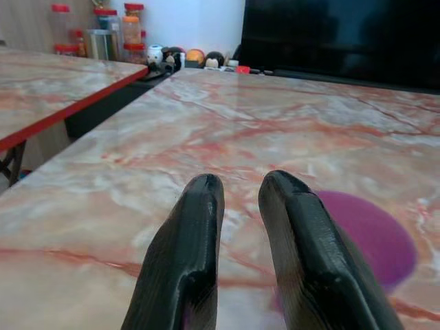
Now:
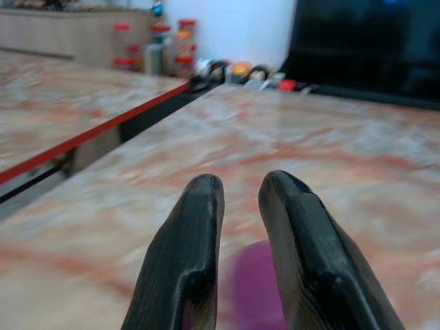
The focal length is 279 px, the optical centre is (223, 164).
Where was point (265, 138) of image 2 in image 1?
[244, 115]
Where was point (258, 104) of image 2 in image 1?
[226, 86]
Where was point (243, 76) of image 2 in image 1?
[199, 62]
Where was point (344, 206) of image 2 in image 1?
[335, 170]
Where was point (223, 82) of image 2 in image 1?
[179, 68]
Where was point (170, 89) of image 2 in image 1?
[130, 74]
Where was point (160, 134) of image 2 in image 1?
[134, 116]
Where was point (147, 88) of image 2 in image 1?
[104, 72]
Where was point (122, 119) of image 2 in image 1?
[85, 103]
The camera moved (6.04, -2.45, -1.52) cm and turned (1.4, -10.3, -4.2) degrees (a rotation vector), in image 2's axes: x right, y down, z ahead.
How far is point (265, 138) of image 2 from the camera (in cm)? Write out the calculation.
Match in image 1: (244, 115)
Lens distortion: small
With the camera's turn undone = (244, 115) rotated by (-1.4, 10.3, 4.2) degrees = (299, 124)
Disparity in x = 299 − 265 = 34 px
Pixels from centre = 299 − 223 = 76 px
Depth = (focal length × move right − pixels from centre × move ahead) / disparity = (279 × 6.04 − 76 × (-1.52)) / 34 = (1685.16 − (-115.52)) / 34 = 1800.68 / 34 = 53.0 cm
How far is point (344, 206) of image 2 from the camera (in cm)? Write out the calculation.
Match in image 1: (335, 170)
Lens distortion: small
With the camera's turn undone = (335, 170) rotated by (-1.4, 10.3, 4.2) degrees = (398, 189)
Disparity in x = 398 − 344 = 54 px
Pixels from centre = 398 − 223 = 175 px
Depth = (focal length × move right − pixels from centre × move ahead) / disparity = (279 × 6.04 − 175 × (-1.52)) / 54 = (1685.16 − (-266)) / 54 = 1951.16 / 54 = 36.1 cm
